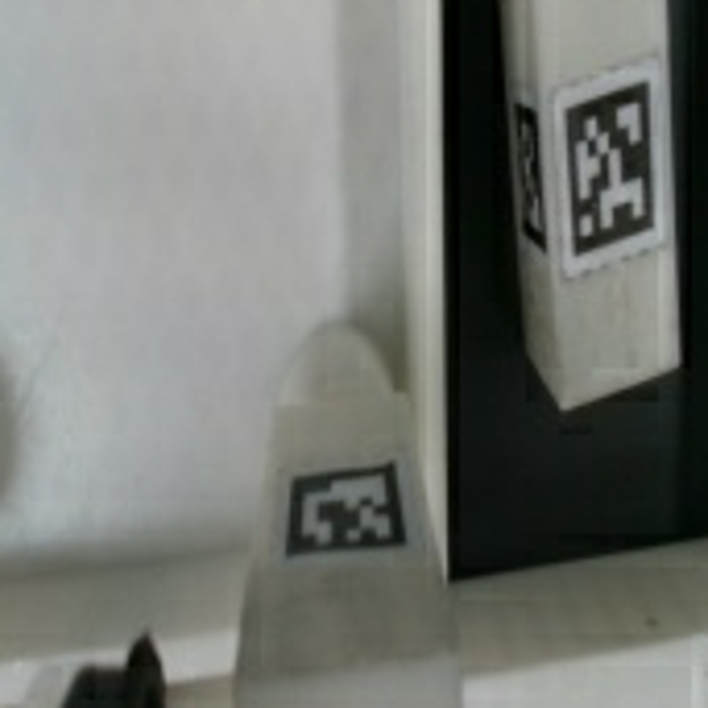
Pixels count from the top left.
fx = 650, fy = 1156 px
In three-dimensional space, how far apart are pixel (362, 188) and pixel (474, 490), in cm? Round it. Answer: 6 cm or so.
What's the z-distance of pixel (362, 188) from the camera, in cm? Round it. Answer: Around 17 cm.
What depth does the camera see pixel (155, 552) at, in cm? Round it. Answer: 18 cm or so.
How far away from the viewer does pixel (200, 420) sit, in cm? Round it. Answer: Somewhere near 18 cm.
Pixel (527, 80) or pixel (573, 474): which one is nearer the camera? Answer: Pixel (527, 80) is nearer.
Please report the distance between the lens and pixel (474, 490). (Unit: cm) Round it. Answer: The depth is 19 cm.
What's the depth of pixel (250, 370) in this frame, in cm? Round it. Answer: Close to 18 cm.
